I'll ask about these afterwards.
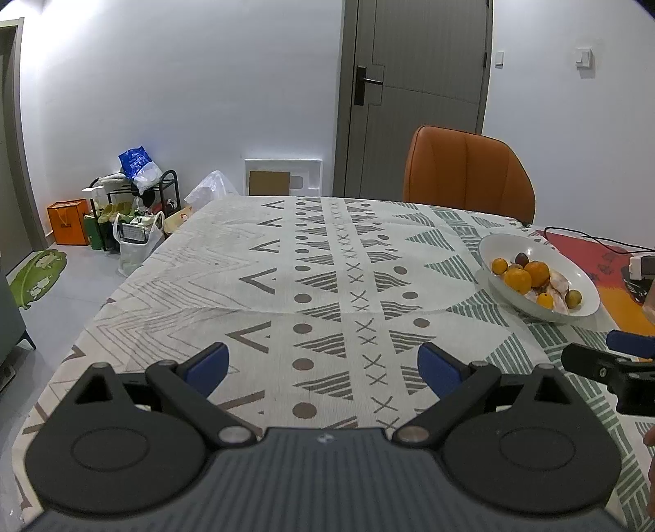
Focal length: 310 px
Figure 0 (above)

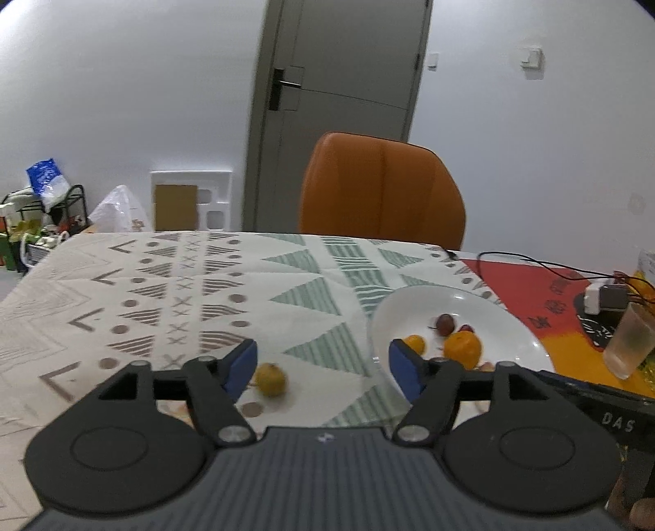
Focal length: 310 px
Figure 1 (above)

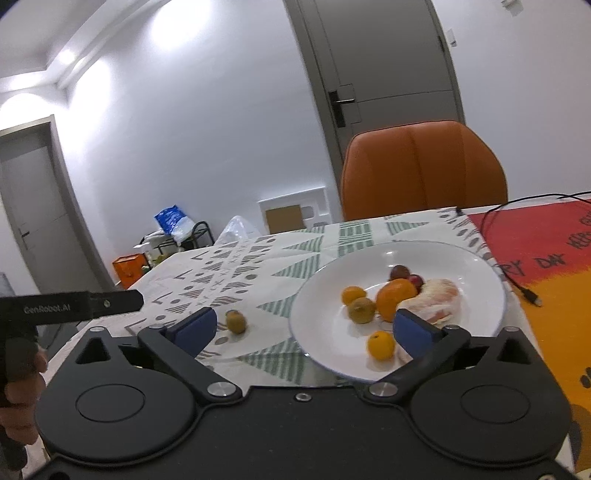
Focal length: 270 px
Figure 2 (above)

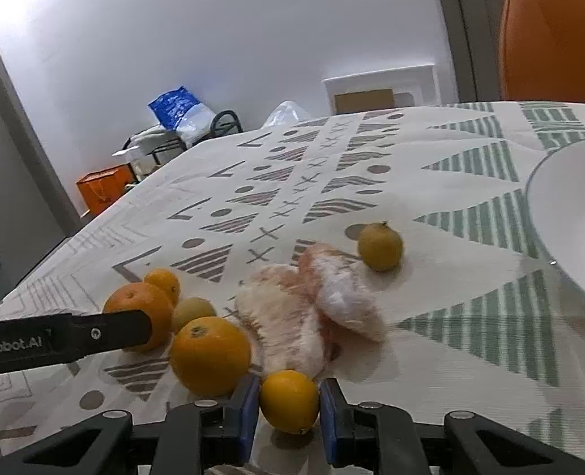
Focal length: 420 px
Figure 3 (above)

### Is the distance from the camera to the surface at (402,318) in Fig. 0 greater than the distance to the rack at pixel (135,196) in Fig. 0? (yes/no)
no

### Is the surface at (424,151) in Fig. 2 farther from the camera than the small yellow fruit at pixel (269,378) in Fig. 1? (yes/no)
yes

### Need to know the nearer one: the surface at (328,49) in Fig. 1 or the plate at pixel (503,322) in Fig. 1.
the plate at pixel (503,322) in Fig. 1

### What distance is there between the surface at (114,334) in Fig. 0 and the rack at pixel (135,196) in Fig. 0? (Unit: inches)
67.1 inches

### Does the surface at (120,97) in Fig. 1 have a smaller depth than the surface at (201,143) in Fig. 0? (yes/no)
yes

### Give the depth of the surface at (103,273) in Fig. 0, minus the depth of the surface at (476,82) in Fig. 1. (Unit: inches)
21.3 inches

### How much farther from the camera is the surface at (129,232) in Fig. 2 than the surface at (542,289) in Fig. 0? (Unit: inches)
70.8 inches

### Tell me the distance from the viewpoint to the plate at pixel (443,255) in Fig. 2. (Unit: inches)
10.9 inches

